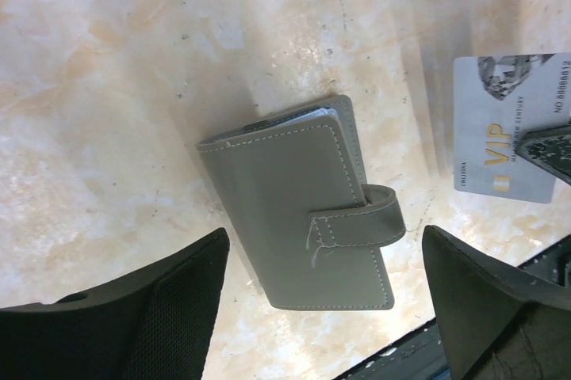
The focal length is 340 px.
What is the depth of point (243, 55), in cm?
16.3
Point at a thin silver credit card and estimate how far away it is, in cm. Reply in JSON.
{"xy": [514, 90], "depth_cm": 16.6}
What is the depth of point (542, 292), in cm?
7.7
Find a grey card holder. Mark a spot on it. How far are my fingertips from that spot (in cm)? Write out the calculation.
Where the fingertips would meet: pixel (327, 234), depth ≈ 14.9 cm
Grey card holder: pixel (316, 221), depth ≈ 15.4 cm
Forward = object depth - fingertip depth = 15.4 - 14.9 = 0.5 cm
Right of the fingertips ≈ -0.5 cm
Down from the fingertips ≈ -0.5 cm
Straight-line distance = sqrt(forward^2 + right^2 + down^2) = sqrt(0.5^2 + (-0.5)^2 + (-0.5)^2) = 0.9 cm
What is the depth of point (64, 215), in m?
0.156
